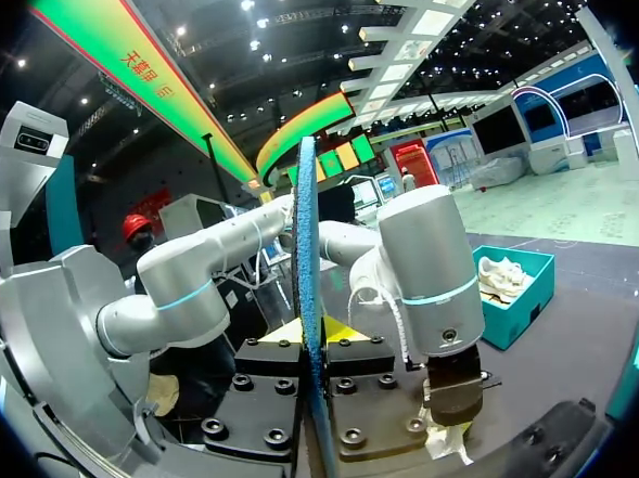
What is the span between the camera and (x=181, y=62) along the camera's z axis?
3509 mm

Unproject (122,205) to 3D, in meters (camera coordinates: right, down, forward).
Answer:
(-6.503, -1.073, 5.458)

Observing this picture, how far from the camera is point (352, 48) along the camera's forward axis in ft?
16.660

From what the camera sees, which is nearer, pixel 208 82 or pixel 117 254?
pixel 208 82

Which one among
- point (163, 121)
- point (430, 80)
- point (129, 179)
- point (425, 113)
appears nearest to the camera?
point (163, 121)

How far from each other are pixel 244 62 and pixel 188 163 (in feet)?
12.831

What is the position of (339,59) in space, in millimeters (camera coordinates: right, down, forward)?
(637, -5502, 5449)

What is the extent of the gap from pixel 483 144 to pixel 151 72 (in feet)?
32.678

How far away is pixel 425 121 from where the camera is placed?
8.107m

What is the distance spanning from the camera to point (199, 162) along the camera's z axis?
270.24 inches

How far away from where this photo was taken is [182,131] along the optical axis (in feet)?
17.781

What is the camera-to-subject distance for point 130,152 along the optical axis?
514.8cm

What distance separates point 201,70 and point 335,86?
14.841 feet

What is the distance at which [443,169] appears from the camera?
697.3cm

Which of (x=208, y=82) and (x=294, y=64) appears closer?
(x=208, y=82)

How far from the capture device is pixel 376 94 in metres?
7.184

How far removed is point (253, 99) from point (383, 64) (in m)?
4.382
